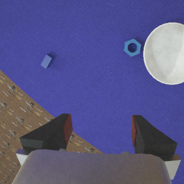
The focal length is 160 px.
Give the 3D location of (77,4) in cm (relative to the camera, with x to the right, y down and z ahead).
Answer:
(-4.2, -22.2, 36.8)

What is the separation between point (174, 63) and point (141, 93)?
0.12 m

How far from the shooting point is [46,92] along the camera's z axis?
0.47 m

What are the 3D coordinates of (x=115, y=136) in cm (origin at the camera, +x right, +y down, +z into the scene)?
(7.2, 13.9, 49.0)

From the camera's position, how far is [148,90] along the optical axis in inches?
16.64

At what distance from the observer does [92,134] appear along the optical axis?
1.637ft

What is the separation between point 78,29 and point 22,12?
0.587ft

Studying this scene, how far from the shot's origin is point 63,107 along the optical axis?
1.565ft

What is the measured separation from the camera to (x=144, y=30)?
1.209 feet

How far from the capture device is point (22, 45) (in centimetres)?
42.6

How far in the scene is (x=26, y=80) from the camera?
0.46 metres

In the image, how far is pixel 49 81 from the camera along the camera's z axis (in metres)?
0.45

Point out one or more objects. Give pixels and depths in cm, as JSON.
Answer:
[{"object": "block", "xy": [47, 61], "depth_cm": 41.3}, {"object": "nut", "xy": [134, 52], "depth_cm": 37.3}, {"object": "bowl", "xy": [172, 53], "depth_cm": 37.3}]
